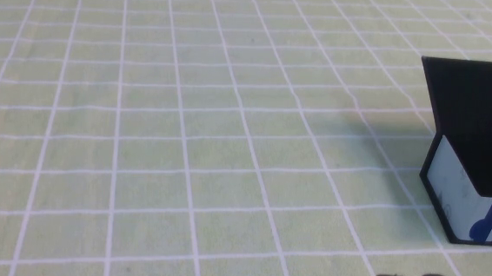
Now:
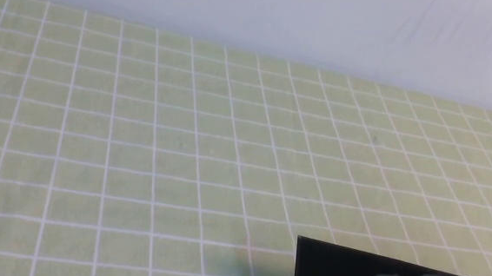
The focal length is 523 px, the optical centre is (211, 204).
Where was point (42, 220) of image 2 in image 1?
[117, 109]
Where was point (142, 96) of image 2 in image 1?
[200, 11]
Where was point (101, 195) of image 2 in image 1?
[176, 85]
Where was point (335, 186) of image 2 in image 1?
[439, 54]
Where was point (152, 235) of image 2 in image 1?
[242, 110]
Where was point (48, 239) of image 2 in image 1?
[127, 123]
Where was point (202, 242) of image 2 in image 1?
[301, 110]
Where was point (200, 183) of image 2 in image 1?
[284, 66]
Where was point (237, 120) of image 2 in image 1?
[309, 17]
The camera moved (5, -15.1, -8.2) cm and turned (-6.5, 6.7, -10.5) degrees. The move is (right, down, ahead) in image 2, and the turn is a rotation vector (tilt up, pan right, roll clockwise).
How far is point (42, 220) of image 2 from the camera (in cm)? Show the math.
Match in image 1: (117, 109)
Lens distortion: small
Corrected for the turn = (117, 109) rotated by (6.5, -6.7, 10.5) degrees = (75, 20)
Shift in y = 20 - 220 = -200 px
Pixels from centre = 20 - 204 = -184 px
Depth = (focal length · move down - pixels from centre · move ahead) / shift = (523 · (-15.1) - (-184) · (-8.2)) / (-200) = (-7897.3 - 1508.8) / (-200) = -9406.1 / (-200) = 47.0 cm
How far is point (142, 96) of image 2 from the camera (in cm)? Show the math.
Match in image 1: (200, 11)
Lens distortion: small
Corrected for the turn = (200, 11) rotated by (6.5, -6.7, 10.5) degrees = (180, -65)
Shift in y = -65 - 96 = -161 px
Pixels from centre = -65 - 204 = -269 px
Depth = (focal length · move down - pixels from centre · move ahead) / shift = (523 · (-15.1) - (-269) · (-8.2)) / (-161) = (-7897.3 - 2205.8) / (-161) = -10103.1 / (-161) = 62.8 cm
